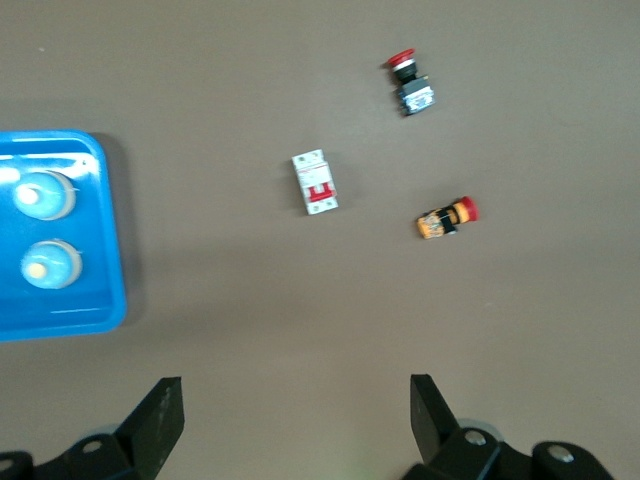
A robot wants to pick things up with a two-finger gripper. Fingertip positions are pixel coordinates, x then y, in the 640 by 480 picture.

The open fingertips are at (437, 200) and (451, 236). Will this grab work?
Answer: Yes

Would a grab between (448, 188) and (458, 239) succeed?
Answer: Yes

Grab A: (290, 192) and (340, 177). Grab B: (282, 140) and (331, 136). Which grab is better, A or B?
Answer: A

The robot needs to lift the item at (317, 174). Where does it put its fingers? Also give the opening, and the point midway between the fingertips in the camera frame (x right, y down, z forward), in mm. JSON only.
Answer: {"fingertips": [[291, 183], [334, 169]], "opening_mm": 58, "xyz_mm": [-12, -83, 498]}

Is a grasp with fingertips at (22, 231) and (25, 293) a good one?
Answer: No

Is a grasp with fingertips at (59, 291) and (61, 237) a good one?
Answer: Yes

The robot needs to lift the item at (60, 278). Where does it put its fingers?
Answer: [[40, 234], [70, 292]]

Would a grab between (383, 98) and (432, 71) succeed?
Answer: Yes

